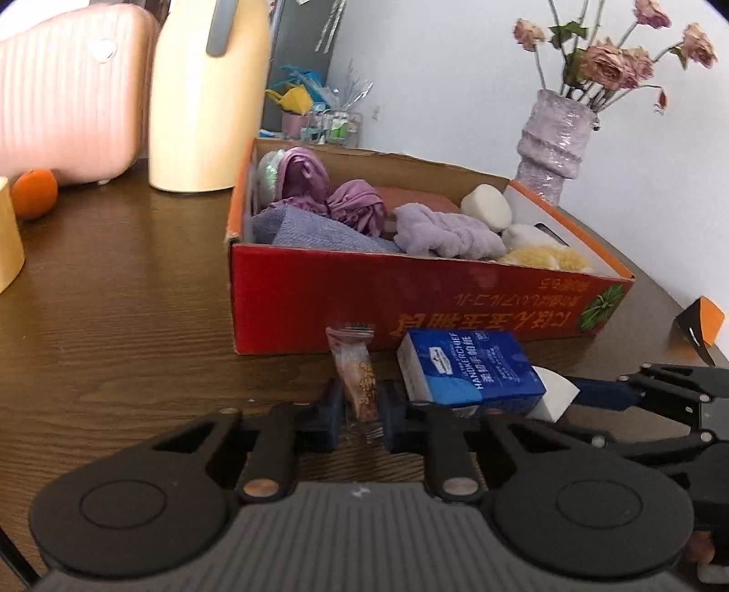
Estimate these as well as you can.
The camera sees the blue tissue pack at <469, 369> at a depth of 16.9 cm.
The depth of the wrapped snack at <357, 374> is 15.3 cm.
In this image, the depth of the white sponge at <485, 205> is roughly 36.1 cm.
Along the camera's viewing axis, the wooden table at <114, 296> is 18.7 cm out.
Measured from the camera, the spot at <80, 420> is 11.7 cm away.
